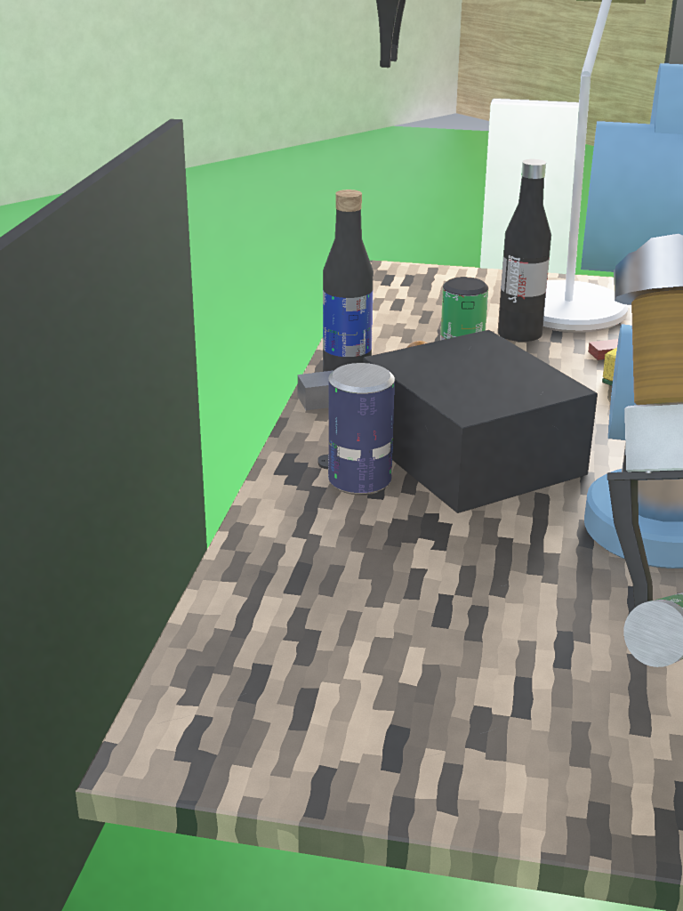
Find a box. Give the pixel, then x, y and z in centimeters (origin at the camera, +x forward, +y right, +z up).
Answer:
(486, 419), at (114.9, 14.1, 3.5)

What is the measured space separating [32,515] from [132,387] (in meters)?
0.347

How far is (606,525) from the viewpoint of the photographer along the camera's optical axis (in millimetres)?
1107

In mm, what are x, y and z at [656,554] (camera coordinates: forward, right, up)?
(1087, 290, -91)

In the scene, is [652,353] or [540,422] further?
[540,422]

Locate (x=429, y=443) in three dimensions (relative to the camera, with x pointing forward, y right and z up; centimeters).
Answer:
(119.4, 9.0, 1.2)

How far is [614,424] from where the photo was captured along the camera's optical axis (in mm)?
1058

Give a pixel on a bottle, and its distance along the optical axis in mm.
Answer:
(347, 288), 1378 mm

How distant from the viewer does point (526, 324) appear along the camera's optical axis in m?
1.554

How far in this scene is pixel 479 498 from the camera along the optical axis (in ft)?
3.887

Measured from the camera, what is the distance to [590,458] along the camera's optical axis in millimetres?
1282

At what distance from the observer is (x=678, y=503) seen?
1093 millimetres

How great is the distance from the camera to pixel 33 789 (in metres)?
1.498

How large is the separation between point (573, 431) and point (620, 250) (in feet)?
1.279

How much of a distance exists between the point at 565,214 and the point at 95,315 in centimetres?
188.5

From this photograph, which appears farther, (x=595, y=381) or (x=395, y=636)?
(x=595, y=381)

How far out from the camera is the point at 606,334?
1.588m

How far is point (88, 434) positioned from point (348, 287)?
0.424m

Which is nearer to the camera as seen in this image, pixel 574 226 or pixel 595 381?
pixel 595 381
